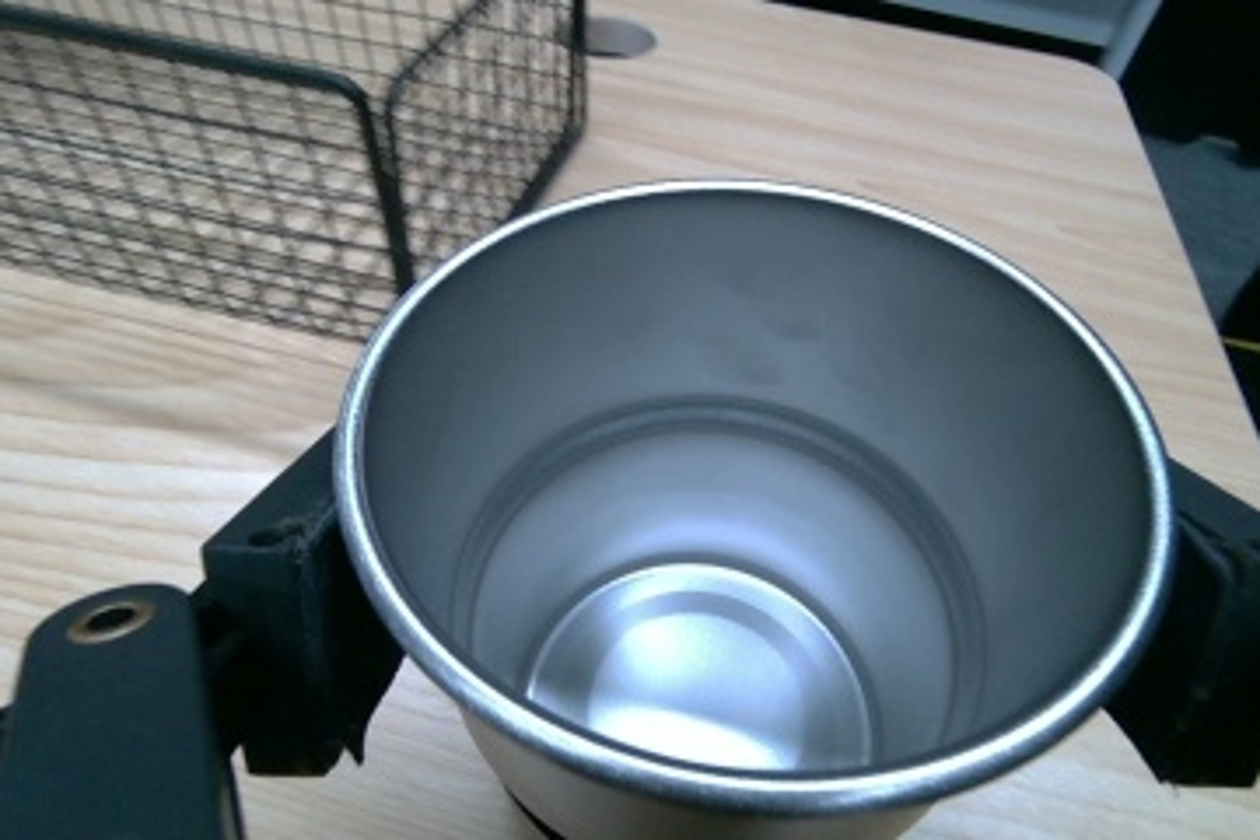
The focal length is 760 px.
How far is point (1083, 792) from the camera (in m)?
0.15
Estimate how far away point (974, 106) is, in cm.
34.7
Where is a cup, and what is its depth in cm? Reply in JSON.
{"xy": [754, 509], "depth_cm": 12.3}
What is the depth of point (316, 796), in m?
0.14
